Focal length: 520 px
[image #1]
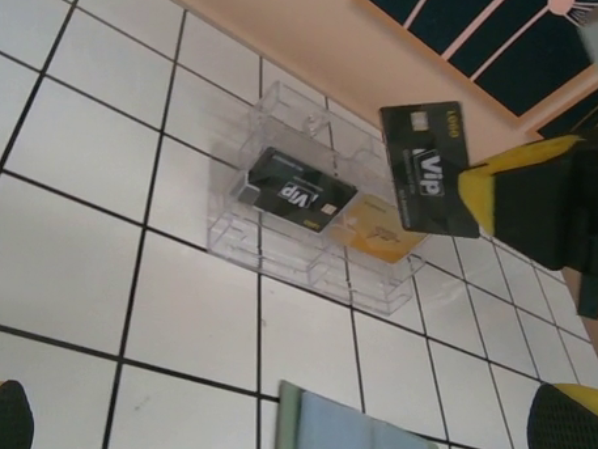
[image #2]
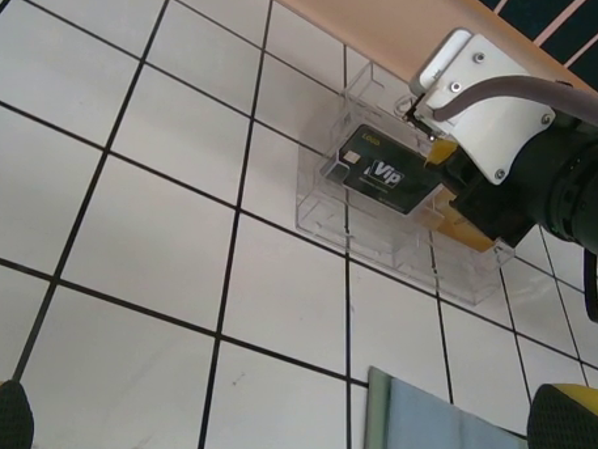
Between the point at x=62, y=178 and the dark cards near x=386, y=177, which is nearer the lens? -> The point at x=62, y=178.
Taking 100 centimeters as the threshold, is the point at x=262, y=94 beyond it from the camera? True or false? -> False.
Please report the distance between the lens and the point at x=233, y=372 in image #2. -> 30.6 centimeters.
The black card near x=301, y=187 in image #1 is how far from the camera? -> 40.3 centimeters.
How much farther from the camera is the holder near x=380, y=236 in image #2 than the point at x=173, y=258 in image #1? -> 8.5 centimeters.
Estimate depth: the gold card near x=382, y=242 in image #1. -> 46.6 centimeters.
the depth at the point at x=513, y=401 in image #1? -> 55.4 centimeters.
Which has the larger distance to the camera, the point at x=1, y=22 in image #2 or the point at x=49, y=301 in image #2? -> The point at x=1, y=22 in image #2.
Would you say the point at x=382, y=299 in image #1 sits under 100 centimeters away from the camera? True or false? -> True.
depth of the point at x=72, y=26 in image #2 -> 36.9 centimeters.
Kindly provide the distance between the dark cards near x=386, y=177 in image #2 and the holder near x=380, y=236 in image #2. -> 6.2 centimeters.
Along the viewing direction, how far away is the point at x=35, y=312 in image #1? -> 28.1 centimeters.
